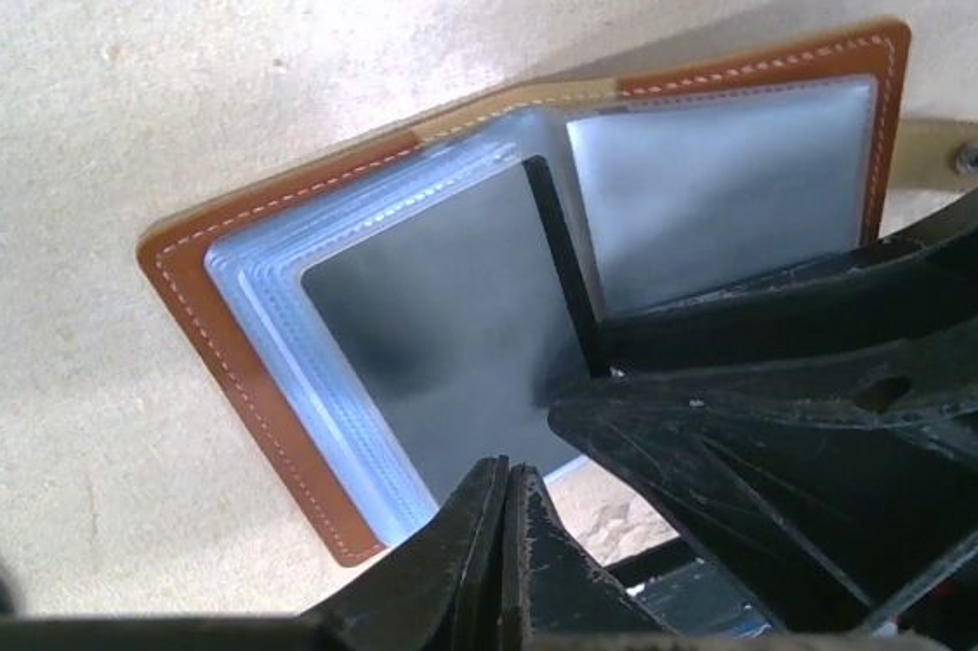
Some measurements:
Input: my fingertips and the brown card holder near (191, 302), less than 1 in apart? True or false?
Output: false
